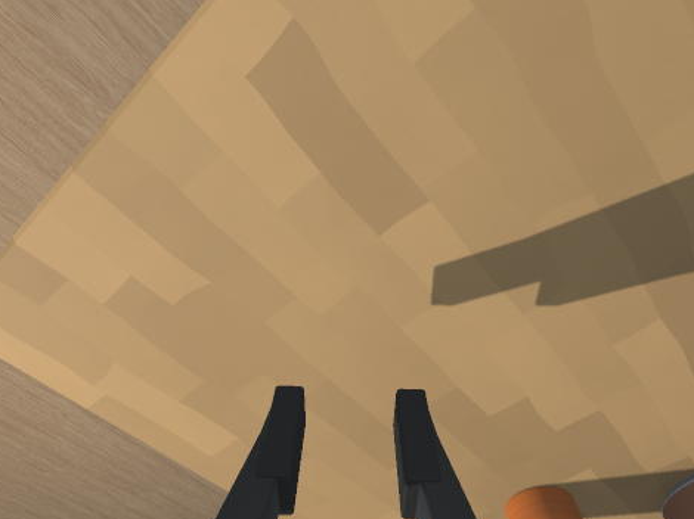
**Question:** From where this photo was taken, how far away is the spot at pixel 270,161, in cm?
**Answer:** 13.3 cm.

**Question:** how much farther is the spot at pixel 55,50 compared to the spot at pixel 421,24
Measure in cm.
**Answer:** 59.9 cm.

**Question:** I'd like the distance from the camera to the spot at pixel 139,297. Measure in cm.
**Answer:** 15.6 cm.

**Question:** Along the viewing direction, how far away is the spot at pixel 89,245, in cm?
**Answer:** 14.6 cm.

**Question:** Tell me how far into the scene the spot at pixel 473,186 sits, measured from the camera. Measure in cm.
**Answer:** 13.6 cm.

